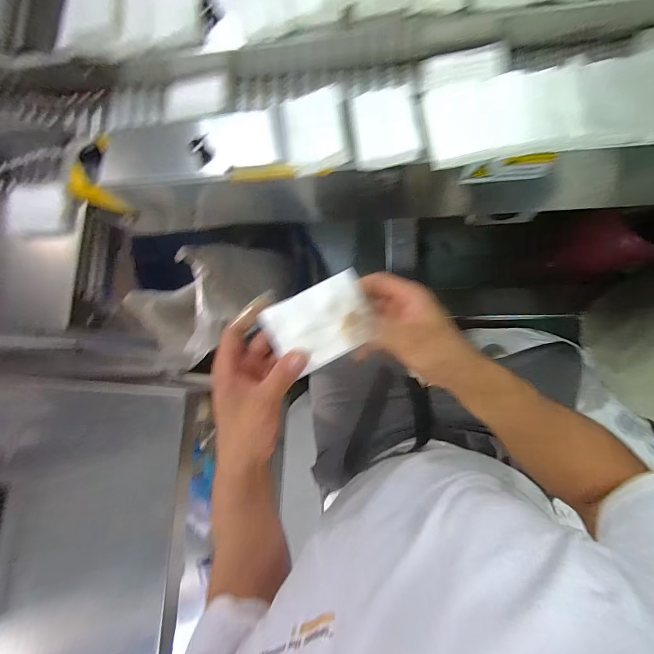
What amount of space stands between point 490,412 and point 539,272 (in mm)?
1150

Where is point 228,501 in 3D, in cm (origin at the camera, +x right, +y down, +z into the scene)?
(-9.8, 17.3, 31.3)

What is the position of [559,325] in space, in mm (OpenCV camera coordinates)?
(834, -6, 1136)

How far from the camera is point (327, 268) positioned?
1.341 meters

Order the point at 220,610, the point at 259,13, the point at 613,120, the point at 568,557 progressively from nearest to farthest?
the point at 568,557 → the point at 220,610 → the point at 613,120 → the point at 259,13

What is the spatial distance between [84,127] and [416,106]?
0.580 metres

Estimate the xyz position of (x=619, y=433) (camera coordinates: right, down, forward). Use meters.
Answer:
(1.040, 0.378, 1.124)

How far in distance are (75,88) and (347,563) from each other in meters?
0.815

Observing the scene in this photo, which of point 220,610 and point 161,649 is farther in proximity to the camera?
point 161,649

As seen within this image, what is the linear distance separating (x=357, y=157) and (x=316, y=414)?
46.4 cm

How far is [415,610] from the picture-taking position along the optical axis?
0.205 metres

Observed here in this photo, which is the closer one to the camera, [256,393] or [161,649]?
[256,393]

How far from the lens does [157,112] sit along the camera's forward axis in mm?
536

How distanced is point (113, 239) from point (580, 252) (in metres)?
1.510

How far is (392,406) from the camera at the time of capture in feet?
2.034

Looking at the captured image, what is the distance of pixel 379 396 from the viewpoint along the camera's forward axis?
622mm

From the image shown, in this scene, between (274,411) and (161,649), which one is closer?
(274,411)

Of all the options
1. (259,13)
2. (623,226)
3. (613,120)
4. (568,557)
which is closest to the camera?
(568,557)

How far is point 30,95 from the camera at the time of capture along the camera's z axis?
596 millimetres

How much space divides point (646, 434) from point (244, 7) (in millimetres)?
1609

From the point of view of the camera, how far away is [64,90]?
1.878 feet

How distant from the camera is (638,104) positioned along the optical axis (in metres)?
0.348

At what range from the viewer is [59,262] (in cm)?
64.8
